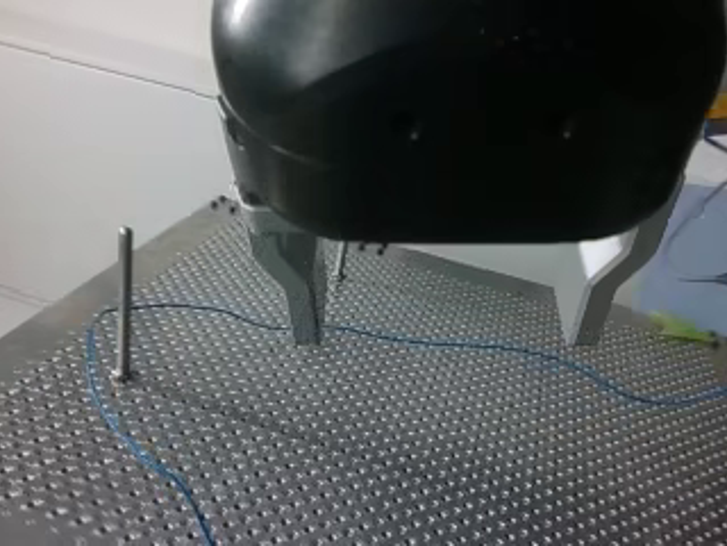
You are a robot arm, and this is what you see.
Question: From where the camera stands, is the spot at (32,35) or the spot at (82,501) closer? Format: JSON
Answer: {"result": "spot at (82,501)"}

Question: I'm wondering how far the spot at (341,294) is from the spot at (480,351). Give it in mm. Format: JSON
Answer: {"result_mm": 196}

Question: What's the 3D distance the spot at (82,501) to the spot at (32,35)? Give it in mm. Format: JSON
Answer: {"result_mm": 1467}

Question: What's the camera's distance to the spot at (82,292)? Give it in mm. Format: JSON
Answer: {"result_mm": 801}

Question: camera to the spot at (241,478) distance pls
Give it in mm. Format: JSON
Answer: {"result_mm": 585}

